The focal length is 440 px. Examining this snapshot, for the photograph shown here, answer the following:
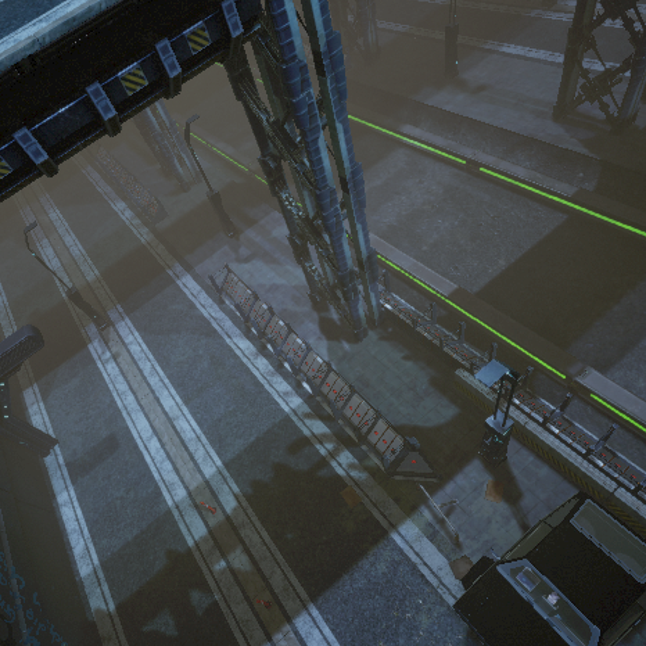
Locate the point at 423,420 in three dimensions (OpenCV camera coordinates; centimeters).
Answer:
(309, 311, 1422)

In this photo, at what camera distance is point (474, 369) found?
14.0m

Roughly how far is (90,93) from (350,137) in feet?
19.5

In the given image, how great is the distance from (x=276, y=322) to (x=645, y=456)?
1204 centimetres

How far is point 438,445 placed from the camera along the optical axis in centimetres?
1365

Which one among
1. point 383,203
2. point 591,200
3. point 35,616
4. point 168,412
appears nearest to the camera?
point 35,616

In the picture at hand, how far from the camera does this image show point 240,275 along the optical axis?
20082 millimetres

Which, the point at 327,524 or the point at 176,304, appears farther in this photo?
the point at 176,304

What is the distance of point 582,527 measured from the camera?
10.0 m

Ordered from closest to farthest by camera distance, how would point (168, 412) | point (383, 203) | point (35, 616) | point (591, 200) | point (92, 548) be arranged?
point (35, 616) < point (92, 548) < point (168, 412) < point (591, 200) < point (383, 203)

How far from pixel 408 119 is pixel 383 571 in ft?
74.4

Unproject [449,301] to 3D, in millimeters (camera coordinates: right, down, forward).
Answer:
(4786, -771, 17815)

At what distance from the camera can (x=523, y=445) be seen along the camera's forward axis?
13192mm

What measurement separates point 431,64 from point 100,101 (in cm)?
2474

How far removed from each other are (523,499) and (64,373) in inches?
724

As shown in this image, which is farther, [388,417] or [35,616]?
[388,417]

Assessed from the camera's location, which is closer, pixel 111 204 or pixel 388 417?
pixel 388 417

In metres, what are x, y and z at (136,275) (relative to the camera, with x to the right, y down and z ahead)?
(-9.53, -2.40, 21.81)

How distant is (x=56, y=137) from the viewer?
7.02 meters

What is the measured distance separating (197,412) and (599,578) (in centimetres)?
1246

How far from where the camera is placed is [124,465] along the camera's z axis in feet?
50.5

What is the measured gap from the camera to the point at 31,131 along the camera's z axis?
22.1ft

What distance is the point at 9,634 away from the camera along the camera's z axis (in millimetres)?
9180
